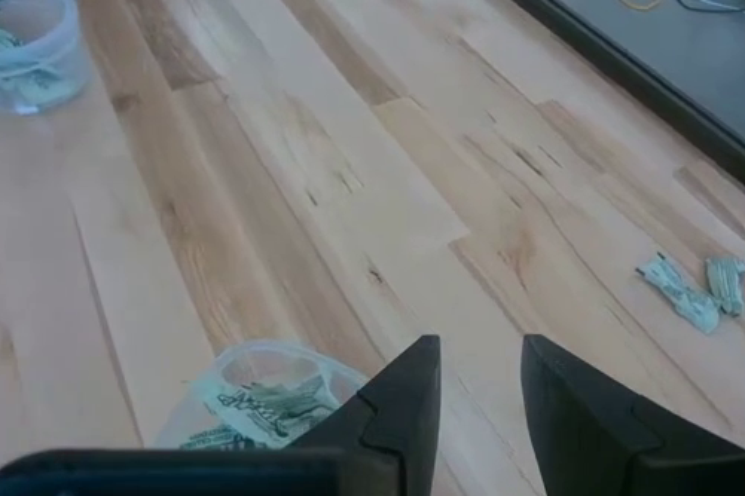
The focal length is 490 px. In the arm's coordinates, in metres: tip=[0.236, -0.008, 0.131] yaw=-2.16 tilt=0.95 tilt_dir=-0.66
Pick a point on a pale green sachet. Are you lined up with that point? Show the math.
Pale green sachet: pixel (696, 306)
Going straight down, the gripper lands at: (423, 482)
Error right in the image ≈ 0.175 m
Error up in the image ≈ 0.109 m
Image right, in the arm's axes = (cos(yaw), sin(yaw)) = (cos(-2.16), sin(-2.16)) = (-0.556, -0.831)
Image up, in the arm's axes = (-sin(yaw), cos(yaw)) = (0.831, -0.556)
Move = error right × image right + error up × image up = 0.175 × (-0.556, -0.831) + 0.109 × (0.831, -0.556) = (-0.007, -0.206) m
New position = tip + move = (0.236, -0.008) + (-0.007, -0.206) = (0.229, -0.214) m
Length of the move = √((-0.007)² + (-0.206)²) = 0.206 m
Lined up (within 0.02 m)? 0.206 ≥ 0.02, so no
